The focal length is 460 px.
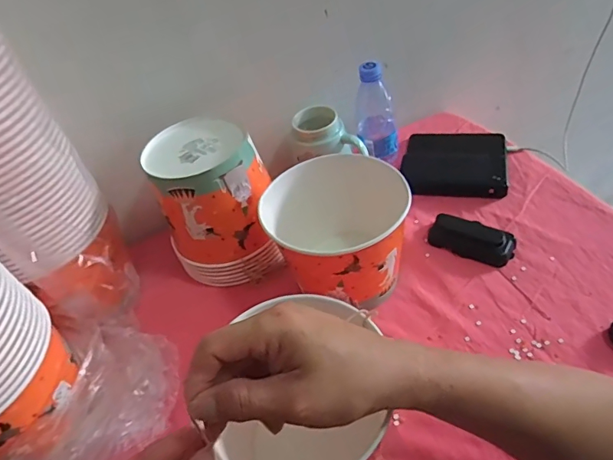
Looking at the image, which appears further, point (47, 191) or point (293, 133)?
point (293, 133)

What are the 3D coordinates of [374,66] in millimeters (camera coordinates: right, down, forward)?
(97, -233, 644)

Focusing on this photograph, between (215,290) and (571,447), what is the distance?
0.454 m

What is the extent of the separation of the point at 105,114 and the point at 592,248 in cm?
63.0

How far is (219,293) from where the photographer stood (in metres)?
0.633

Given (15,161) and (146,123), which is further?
(146,123)

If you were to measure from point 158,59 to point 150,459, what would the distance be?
0.448 meters

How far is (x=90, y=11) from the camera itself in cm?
52.5

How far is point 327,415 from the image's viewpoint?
10.98 inches

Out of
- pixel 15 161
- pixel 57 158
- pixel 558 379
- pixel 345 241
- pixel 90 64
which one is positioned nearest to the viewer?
pixel 558 379

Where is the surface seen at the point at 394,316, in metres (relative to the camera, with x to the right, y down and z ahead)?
(0.107, 0.104, 0.546)

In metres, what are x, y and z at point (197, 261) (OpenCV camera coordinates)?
(-0.141, 0.040, 0.609)

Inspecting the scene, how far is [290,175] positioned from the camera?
1.837ft

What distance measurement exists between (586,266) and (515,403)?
0.325 meters

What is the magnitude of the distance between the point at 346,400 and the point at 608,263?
43.8 centimetres

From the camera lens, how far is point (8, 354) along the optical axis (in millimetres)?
445

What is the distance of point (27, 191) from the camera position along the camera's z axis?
17.73 inches

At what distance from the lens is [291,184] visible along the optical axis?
0.567 m

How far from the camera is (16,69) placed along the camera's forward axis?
434 mm

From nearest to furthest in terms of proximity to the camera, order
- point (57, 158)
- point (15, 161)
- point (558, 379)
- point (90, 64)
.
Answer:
point (558, 379) < point (15, 161) < point (57, 158) < point (90, 64)

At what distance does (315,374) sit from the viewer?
27.8 cm

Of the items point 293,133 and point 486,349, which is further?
point 293,133

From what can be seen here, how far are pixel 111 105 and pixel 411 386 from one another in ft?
1.591
